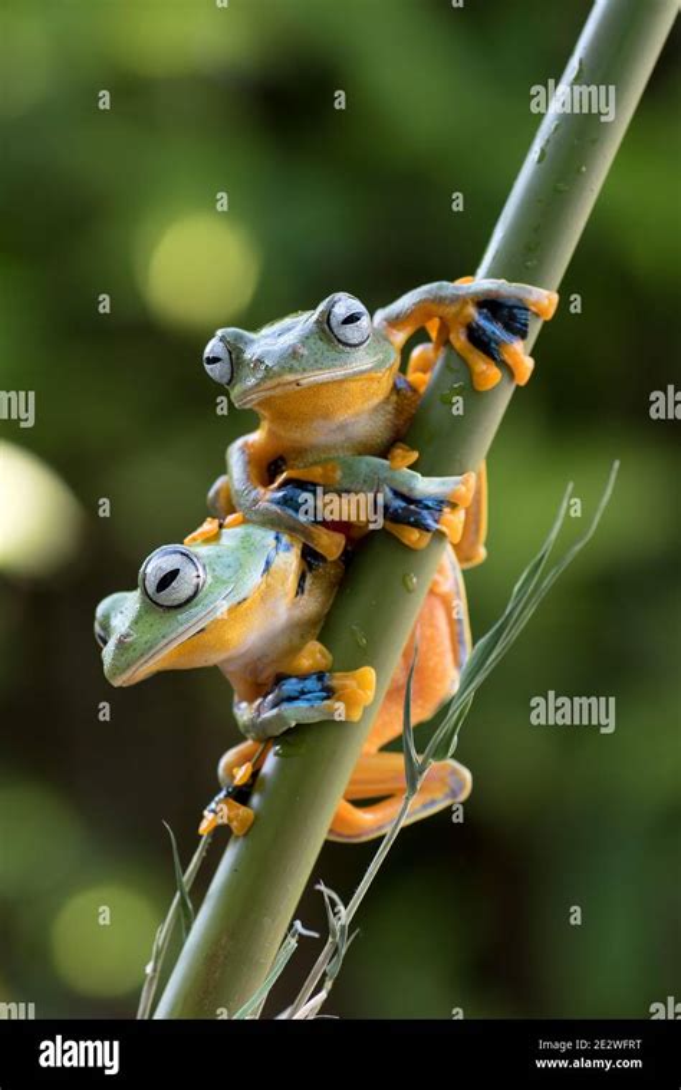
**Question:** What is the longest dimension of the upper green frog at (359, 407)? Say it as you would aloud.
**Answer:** Seven centimetres

